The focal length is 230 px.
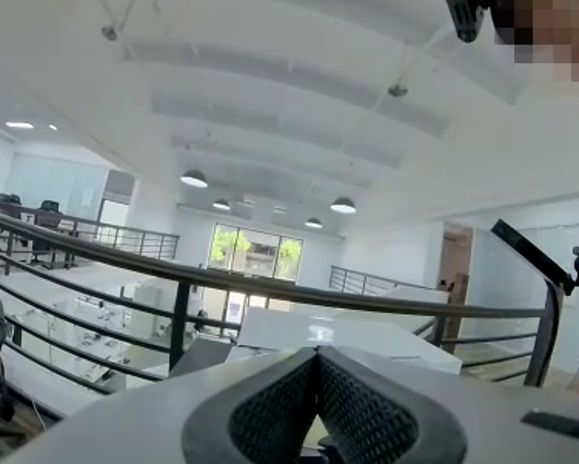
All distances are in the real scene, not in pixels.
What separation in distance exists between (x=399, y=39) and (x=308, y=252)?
623.1 centimetres

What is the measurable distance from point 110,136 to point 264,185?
13.948 feet

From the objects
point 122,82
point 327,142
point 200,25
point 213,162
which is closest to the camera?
point 200,25

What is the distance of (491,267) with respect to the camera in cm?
391.7

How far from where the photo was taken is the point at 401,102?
3216mm

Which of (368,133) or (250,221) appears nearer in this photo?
(368,133)

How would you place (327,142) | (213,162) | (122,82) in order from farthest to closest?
(213,162), (327,142), (122,82)

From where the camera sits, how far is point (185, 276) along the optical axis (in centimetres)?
112.1

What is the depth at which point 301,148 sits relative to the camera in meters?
5.265

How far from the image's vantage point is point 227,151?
568.6 centimetres

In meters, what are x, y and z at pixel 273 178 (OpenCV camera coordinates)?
(-0.488, -1.580, 6.775)

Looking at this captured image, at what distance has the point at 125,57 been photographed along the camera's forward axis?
297.5 cm

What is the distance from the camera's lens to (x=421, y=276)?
13.549ft

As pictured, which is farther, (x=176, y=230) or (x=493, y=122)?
(x=176, y=230)

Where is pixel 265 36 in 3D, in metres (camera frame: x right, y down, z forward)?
(-0.379, -2.586, 2.574)

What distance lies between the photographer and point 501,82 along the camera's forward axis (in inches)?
77.95

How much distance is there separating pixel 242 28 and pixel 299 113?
1.950 m

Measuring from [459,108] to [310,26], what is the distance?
8.401ft

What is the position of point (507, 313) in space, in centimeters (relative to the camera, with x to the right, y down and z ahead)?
(176.0, 68.6, 137.8)

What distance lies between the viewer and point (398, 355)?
17.74 inches

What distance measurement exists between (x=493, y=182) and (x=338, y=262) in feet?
17.902

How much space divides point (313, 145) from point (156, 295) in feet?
21.572

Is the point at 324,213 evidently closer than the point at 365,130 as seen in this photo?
No
